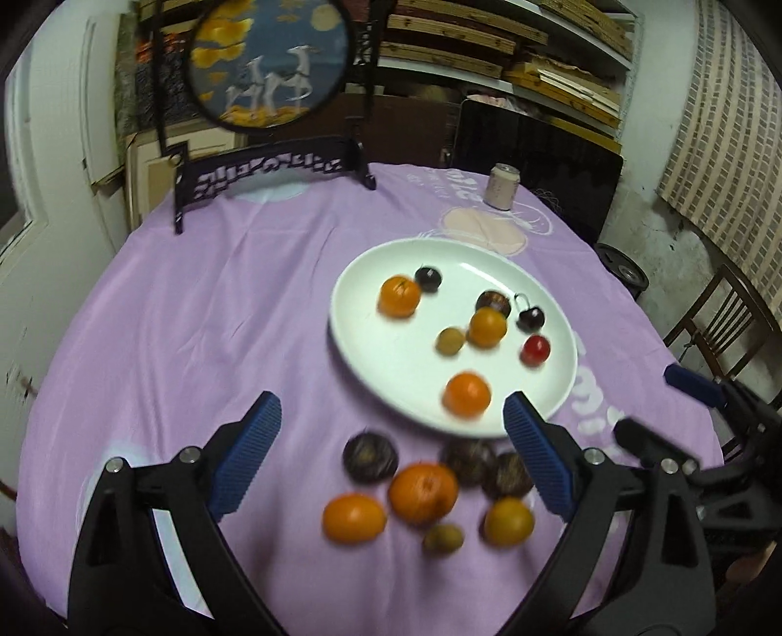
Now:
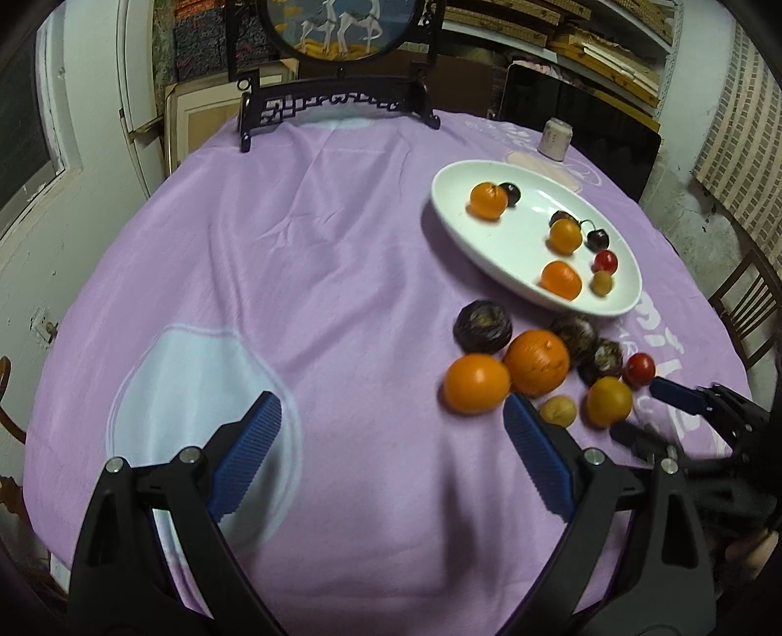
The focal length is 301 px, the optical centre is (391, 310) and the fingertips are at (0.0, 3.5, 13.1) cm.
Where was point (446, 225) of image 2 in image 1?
[338, 345]
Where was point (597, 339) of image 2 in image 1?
[500, 461]
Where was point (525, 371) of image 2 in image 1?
[405, 507]
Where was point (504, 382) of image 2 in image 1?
[380, 519]
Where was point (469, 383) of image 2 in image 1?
[344, 522]
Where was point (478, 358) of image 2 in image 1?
[354, 498]
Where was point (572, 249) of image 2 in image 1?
[496, 340]
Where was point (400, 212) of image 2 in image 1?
[307, 318]
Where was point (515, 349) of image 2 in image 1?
[397, 486]
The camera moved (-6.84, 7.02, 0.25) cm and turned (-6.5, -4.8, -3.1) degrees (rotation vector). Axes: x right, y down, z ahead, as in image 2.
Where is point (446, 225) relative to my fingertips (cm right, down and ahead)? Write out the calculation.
In image 1: (338, 345)
Lens distortion: small
Corrected for the turn = (338, 345) rotated by (6.5, 4.8, 3.1) degrees = (363, 308)
Parallax in x = 363 - 446 = -83 px
Pixels from centre = 363 - 391 = -28 px
Depth = (focal length · move right - pixels from centre · move ahead) / parallax = (301 · (-6.84) - (-28) · 0.25) / (-83) = (-2058.84 - (-7)) / (-83) = -2051.84 / (-83) = 24.7 cm
Right of the camera ≈ 4.7 cm
Down from the camera ≈ -7.3 cm
Offset = (right, down, depth) - fingertips = (4.7, -7.3, 24.7) - (0.0, 3.5, 13.1) = (4.7, -10.8, 11.6) cm
Between the fingers? no
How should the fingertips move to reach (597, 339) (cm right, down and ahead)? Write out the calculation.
In image 1: (500, 461)
Lens distortion: too large to triangulate
Depth ≈ 18.6 cm
Right of the camera ≈ 15.5 cm
Down from the camera ≈ 2.2 cm
Offset = (right, down, depth) - fingertips = (15.5, 2.2, 18.6) - (0.0, 3.5, 13.1) = (15.5, -1.3, 5.5) cm
Between the fingers? no
